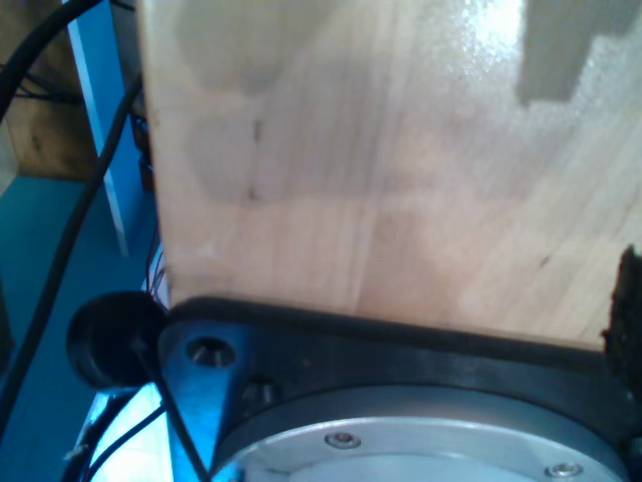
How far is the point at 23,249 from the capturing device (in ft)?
3.768

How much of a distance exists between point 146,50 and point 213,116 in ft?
0.045

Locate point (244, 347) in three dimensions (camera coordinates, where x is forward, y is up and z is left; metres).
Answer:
(0.133, -0.022, 0.016)

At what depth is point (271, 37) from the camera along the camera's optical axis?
0.088 metres

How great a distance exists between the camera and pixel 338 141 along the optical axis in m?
0.100

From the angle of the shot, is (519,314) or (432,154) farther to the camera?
(519,314)

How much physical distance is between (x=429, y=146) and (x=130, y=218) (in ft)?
3.304

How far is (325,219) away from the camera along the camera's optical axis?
4.39 inches

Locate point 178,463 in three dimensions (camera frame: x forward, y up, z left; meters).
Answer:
(0.169, -0.060, 0.039)

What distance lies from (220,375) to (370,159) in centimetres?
6.7

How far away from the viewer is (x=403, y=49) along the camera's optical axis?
88 millimetres

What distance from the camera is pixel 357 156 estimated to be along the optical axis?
0.332ft

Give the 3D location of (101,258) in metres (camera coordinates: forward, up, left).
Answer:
(1.054, -0.023, 0.372)

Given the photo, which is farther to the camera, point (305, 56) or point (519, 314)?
point (519, 314)

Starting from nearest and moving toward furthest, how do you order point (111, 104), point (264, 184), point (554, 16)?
point (554, 16) < point (264, 184) < point (111, 104)

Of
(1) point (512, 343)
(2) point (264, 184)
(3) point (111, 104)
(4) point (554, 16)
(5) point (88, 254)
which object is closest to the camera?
(4) point (554, 16)

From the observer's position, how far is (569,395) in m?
0.133

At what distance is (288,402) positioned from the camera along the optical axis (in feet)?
0.482

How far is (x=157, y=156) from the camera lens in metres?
0.105

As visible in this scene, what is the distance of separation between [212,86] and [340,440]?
91 millimetres

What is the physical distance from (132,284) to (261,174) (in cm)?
96.4

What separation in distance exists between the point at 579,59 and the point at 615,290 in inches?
2.04

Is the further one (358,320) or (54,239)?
(54,239)
